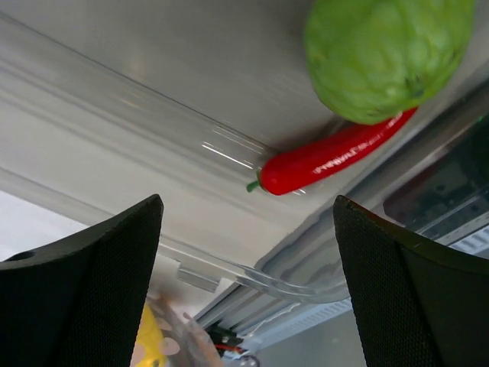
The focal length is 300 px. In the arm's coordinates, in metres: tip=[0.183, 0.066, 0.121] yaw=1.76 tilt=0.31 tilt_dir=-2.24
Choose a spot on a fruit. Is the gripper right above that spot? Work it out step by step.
Fruit: at (383, 56)
Going straight down, the gripper lands at: (275, 120)
Offset right in the image: about 0.054 m
Offset up in the image: about 0.069 m
Image right, in the arm's axes = (cos(yaw), sin(yaw)) = (cos(1.76), sin(1.76)) = (-0.188, 0.982)
Image up, in the arm's axes = (-sin(yaw), cos(yaw)) = (-0.982, -0.188)
Move = offset right * image right + offset up * image up = 0.054 * (-0.188, 0.982) + 0.069 * (-0.982, -0.188) = (-0.078, 0.040) m
Target = tip + move = (0.183, 0.066) + (-0.078, 0.040) = (0.105, 0.106) m
Distance to move = sqrt((-0.078)^2 + 0.040^2) = 0.088 m
Lined up (within 0.02 m)? 0.088 >= 0.02, so no
